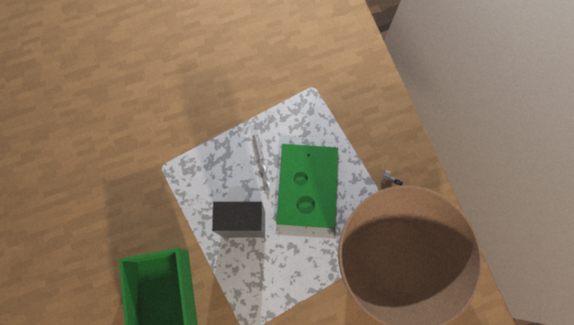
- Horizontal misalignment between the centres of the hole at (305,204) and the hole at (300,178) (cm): 4 cm
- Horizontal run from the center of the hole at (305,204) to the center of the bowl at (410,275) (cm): 14 cm
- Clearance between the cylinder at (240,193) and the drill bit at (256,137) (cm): 3 cm
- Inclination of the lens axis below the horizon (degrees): 76 degrees
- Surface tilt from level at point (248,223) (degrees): 0 degrees
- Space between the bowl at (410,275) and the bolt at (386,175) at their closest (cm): 3 cm
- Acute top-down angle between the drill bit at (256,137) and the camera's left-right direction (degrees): 76 degrees
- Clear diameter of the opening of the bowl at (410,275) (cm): 16 cm
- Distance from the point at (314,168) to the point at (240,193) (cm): 11 cm
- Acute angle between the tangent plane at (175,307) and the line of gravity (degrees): 90 degrees
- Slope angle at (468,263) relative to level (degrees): 80 degrees
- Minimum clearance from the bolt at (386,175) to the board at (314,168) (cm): 6 cm
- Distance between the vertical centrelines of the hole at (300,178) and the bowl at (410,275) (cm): 16 cm
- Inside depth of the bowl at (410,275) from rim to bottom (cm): 8 cm
